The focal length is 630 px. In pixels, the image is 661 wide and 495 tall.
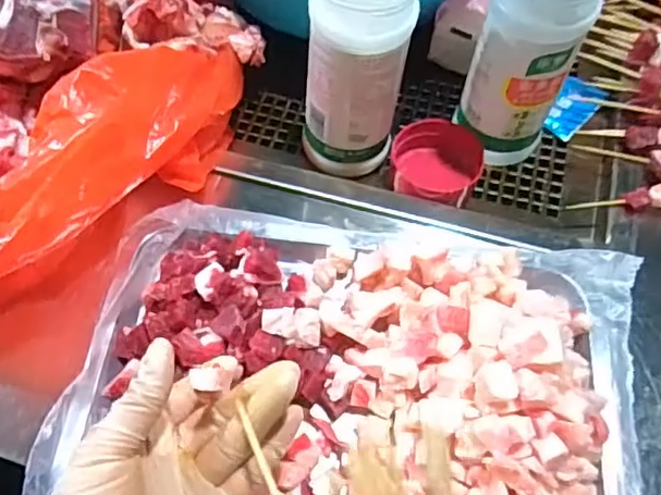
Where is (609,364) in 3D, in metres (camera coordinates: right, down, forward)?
(0.163, 0.070, 0.379)

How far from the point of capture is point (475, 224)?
438mm

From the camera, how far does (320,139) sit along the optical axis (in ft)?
1.47

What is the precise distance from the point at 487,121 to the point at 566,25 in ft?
0.28

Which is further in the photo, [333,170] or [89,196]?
[333,170]

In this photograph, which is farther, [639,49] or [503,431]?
[639,49]

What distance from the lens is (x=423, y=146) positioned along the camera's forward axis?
48.6cm

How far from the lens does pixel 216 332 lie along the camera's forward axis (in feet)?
1.18

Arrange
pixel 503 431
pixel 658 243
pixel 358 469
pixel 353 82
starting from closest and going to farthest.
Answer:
pixel 503 431
pixel 358 469
pixel 353 82
pixel 658 243

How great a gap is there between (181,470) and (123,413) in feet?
0.14

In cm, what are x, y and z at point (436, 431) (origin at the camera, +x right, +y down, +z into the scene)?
(5.5, 9.8, 33.2)

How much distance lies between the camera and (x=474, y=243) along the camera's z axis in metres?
0.40

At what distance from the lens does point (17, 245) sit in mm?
340

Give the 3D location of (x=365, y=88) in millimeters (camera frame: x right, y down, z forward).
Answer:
(21, -99, 400)

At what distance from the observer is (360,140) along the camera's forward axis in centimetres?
43.8

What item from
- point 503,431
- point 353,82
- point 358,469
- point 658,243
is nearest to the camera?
point 503,431

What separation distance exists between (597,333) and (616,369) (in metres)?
0.02

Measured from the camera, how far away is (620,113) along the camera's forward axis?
1.610 feet

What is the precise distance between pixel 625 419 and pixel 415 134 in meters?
0.25

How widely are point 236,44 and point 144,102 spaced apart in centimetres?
11.2

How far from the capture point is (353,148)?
44.1cm

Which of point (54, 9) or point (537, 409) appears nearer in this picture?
point (537, 409)

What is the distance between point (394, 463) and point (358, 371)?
0.184ft
